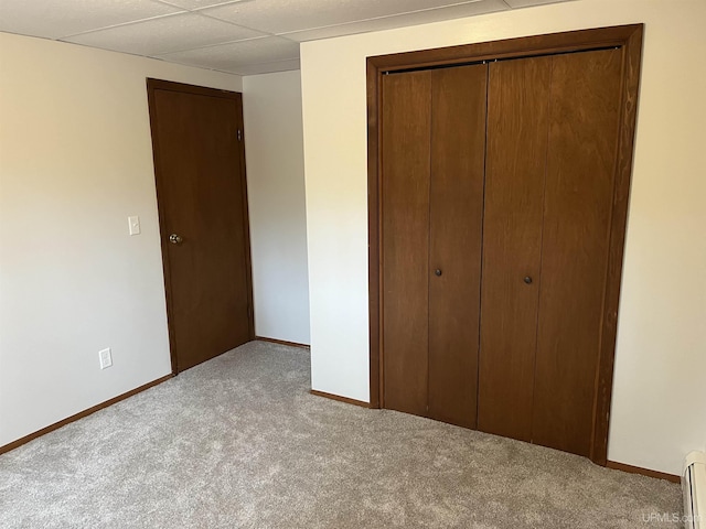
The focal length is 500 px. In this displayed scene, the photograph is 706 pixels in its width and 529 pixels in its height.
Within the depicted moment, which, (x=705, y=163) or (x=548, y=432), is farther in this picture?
(x=548, y=432)

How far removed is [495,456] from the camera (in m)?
2.58

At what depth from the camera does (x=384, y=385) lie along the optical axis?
10.2 feet

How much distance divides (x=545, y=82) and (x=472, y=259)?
3.04ft

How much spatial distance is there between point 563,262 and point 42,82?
2.90 meters

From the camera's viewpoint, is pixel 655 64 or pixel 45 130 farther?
pixel 45 130

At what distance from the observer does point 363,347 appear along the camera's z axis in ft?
10.2

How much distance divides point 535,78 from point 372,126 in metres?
0.87

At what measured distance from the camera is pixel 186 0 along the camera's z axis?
208 centimetres

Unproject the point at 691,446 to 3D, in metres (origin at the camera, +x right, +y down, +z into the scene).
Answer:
(1.55, 0.84, 2.30)

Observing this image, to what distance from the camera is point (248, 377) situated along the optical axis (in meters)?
3.63

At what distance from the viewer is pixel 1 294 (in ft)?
8.59

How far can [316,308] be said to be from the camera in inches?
127

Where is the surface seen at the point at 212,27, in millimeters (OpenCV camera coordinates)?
(-705, -1191, 2510)

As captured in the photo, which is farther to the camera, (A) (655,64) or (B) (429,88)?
(B) (429,88)

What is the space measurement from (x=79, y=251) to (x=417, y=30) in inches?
90.3

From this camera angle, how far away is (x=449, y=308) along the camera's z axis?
2785 mm

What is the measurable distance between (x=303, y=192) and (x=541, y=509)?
2.72 metres

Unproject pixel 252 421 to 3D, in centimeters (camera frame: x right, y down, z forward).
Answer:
(-60, 94, 299)

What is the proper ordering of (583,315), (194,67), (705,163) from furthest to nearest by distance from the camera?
(194,67)
(583,315)
(705,163)

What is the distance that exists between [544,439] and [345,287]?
1388mm

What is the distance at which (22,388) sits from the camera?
8.98ft

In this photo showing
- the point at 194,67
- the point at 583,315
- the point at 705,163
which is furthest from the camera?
the point at 194,67
